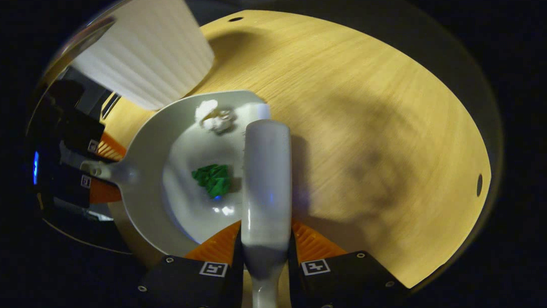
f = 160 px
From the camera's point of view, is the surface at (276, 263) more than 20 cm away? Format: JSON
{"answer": false}
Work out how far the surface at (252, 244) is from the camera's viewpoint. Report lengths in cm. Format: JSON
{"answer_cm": 9.3}
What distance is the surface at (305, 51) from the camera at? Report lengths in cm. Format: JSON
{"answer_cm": 22.2}
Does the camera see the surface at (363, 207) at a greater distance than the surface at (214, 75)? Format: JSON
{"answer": false}
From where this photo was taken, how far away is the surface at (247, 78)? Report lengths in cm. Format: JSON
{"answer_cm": 21.3}
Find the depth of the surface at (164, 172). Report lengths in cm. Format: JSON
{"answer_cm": 18.6}
